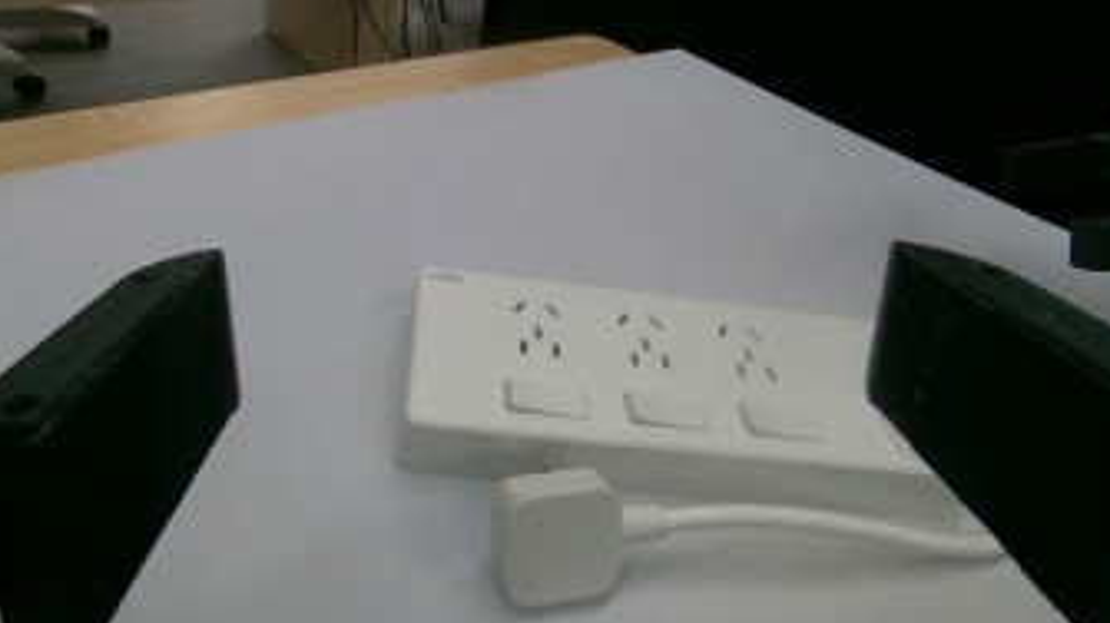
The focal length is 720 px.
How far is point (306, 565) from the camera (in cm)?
21.5
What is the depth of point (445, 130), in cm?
46.7
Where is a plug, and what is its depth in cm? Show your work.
Pixel: (558, 508)
Edge pixels: (495, 536), (621, 536)
Apparent size = 621 - 495 = 126 px
True size ≈ 3.8 cm
Distance = focal length · true size / apparent size = 720 · 3.8 / 126 = 21.7 cm
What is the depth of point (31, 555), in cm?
6.2
